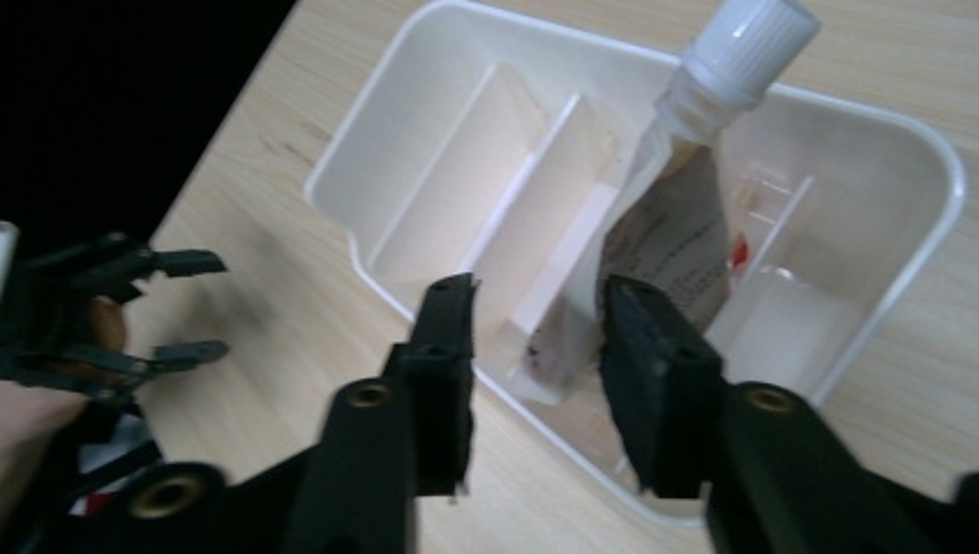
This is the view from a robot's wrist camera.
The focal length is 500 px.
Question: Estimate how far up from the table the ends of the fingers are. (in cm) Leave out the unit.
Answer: 15.0

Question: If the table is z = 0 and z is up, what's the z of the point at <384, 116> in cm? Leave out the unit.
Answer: 7.6

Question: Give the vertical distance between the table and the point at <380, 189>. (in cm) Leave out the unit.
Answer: 5.8

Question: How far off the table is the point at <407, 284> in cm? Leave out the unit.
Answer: 3.2

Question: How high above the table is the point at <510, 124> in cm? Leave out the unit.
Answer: 2.7

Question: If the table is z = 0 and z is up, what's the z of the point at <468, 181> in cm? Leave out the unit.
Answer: 3.2

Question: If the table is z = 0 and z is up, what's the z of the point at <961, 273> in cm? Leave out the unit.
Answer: 0.0

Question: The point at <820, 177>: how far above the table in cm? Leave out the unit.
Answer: 5.3

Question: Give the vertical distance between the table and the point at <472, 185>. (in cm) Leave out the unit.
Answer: 2.7

